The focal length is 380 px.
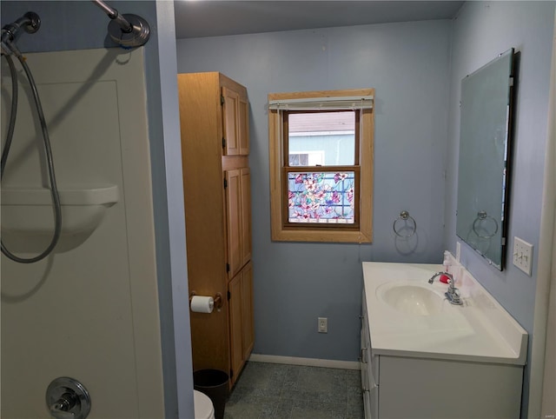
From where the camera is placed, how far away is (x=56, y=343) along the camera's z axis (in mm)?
1116

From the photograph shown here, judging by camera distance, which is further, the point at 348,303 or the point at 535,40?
the point at 348,303

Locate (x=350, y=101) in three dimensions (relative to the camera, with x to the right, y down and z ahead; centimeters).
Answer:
(51, -76, 268)

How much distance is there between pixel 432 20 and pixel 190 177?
74.8 inches

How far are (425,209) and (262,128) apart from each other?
4.31 feet

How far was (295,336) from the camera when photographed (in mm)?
3008

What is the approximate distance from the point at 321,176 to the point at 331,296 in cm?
92

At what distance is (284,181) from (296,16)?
114 cm

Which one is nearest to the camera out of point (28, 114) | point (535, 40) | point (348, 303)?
point (28, 114)

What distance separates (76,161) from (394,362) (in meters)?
1.38

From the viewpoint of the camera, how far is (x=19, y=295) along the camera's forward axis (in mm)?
1117

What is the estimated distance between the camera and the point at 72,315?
1.10 m

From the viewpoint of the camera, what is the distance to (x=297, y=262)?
2941mm

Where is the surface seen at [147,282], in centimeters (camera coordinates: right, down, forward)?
(-36, 20, 105)

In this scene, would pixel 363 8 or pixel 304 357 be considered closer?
pixel 363 8

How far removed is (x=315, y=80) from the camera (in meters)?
2.73

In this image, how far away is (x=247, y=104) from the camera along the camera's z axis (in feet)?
9.18

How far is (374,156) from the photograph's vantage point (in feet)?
8.96

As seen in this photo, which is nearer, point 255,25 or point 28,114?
point 28,114

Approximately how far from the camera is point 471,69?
2.14 meters

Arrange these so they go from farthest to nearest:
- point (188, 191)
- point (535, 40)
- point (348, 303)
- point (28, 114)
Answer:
point (348, 303) > point (188, 191) > point (535, 40) > point (28, 114)

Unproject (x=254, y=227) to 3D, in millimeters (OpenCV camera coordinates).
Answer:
(-184, 137, 2949)

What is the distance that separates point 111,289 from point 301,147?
6.83 feet
